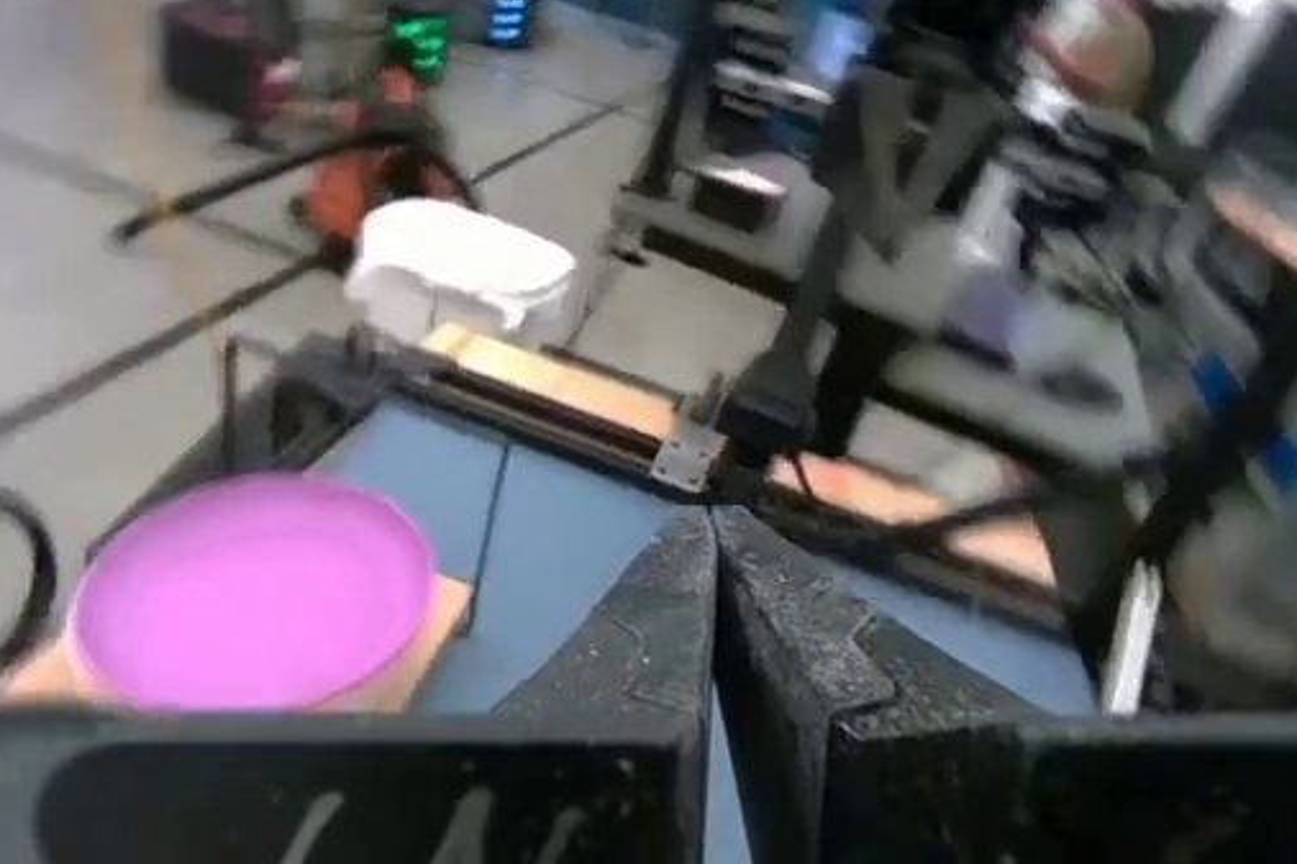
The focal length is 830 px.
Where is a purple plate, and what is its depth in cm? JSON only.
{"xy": [252, 590], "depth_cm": 52.0}
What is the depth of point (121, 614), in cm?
46.8
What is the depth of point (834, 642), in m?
0.069
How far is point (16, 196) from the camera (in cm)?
256.6
